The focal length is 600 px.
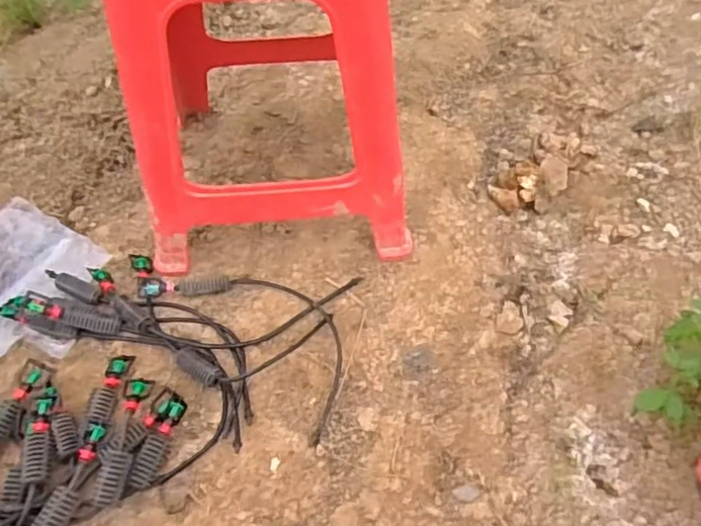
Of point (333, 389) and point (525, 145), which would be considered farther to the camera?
point (525, 145)

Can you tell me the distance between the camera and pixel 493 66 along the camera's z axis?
116.9 centimetres

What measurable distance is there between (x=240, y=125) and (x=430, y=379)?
1.911 feet

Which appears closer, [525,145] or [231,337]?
[231,337]

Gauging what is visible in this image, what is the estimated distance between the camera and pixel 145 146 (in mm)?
702

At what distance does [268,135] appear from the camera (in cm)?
104.9

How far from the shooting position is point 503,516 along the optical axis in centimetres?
65.5

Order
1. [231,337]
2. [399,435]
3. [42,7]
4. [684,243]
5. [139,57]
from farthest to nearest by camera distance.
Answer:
[42,7] → [684,243] → [231,337] → [399,435] → [139,57]

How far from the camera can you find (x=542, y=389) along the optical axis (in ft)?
2.439

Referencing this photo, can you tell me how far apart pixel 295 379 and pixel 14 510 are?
33.2 centimetres

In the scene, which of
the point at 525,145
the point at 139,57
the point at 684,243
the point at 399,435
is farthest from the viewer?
the point at 525,145

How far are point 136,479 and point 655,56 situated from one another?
3.777 ft

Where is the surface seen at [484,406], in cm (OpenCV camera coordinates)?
(16.4, 17.6, 73.2)

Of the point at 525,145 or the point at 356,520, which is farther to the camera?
the point at 525,145

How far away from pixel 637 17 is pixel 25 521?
1.344 meters

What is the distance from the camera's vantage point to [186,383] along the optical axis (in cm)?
75.3

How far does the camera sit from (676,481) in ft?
2.194

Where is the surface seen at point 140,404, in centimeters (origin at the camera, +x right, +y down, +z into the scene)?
(-25.2, 16.9, 71.1)

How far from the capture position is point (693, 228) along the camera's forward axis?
2.904 feet

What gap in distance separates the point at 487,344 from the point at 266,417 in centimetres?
29.9

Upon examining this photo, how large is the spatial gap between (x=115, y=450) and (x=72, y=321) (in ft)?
0.665

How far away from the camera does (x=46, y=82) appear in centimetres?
115.5

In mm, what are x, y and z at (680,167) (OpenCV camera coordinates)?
(532, -154, 961)
